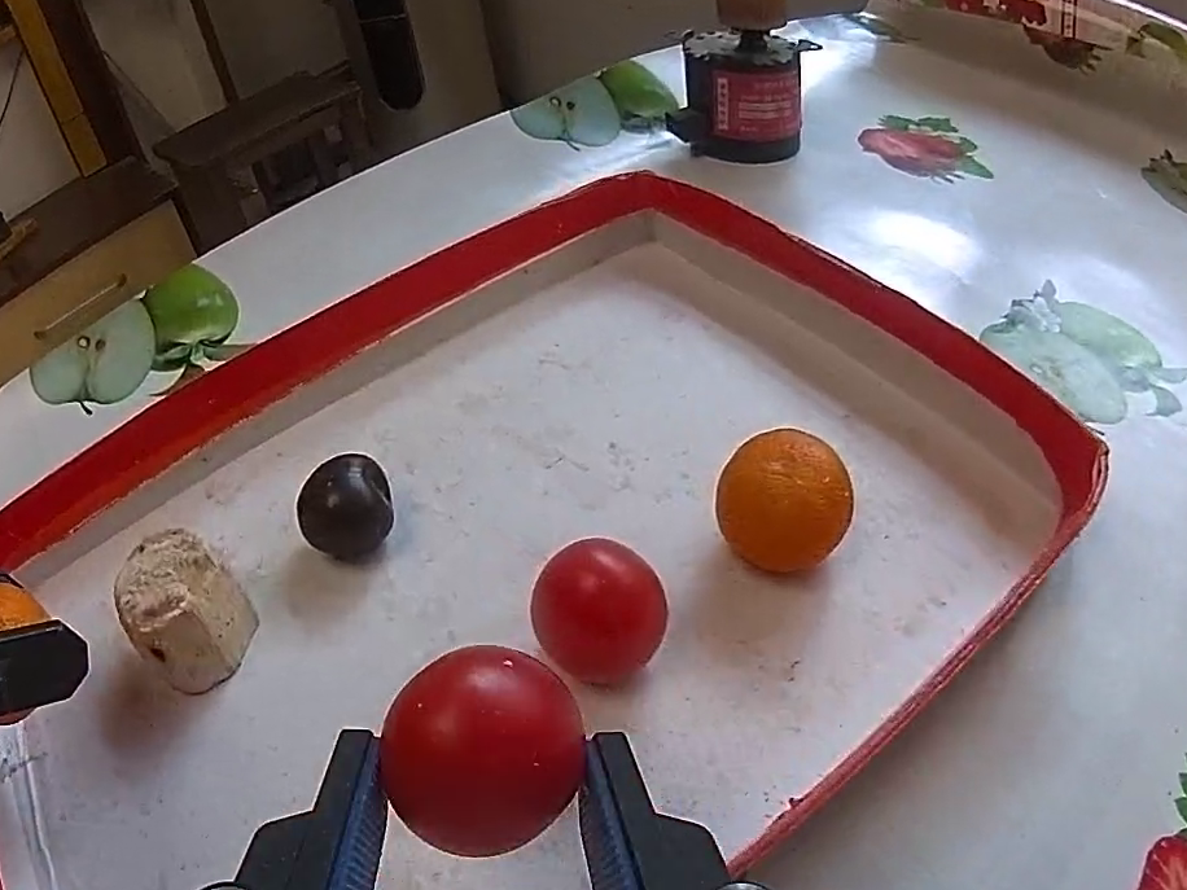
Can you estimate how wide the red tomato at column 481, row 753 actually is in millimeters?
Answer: 31 millimetres
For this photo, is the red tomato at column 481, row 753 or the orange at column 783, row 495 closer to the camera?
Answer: The red tomato
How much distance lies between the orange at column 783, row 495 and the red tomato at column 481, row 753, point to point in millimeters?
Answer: 106 millimetres
